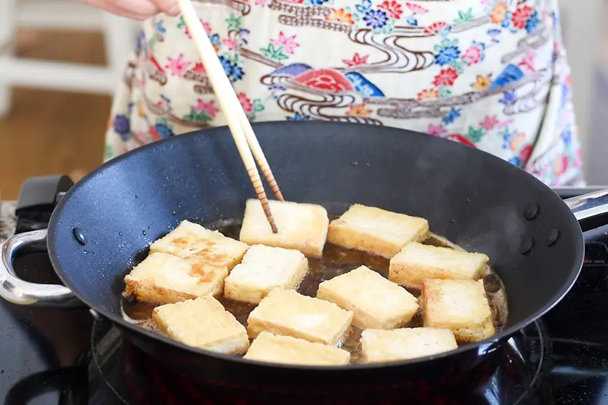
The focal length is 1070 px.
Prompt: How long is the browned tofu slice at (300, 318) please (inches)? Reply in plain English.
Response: The maximum extent of the browned tofu slice at (300, 318) is roughly 2.5 in.

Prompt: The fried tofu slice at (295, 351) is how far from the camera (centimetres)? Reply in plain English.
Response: The camera sees the fried tofu slice at (295, 351) at a depth of 64.9 cm.

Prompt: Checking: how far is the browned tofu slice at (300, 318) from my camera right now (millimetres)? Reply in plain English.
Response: Looking through the camera, the browned tofu slice at (300, 318) is about 689 mm away.

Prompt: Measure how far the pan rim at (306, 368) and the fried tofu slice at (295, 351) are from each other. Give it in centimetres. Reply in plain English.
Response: The estimated distance from the fried tofu slice at (295, 351) to the pan rim at (306, 368) is 7.6 cm.

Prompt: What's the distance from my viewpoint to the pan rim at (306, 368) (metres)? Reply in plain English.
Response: The distance from the camera to the pan rim at (306, 368) is 0.574 m.

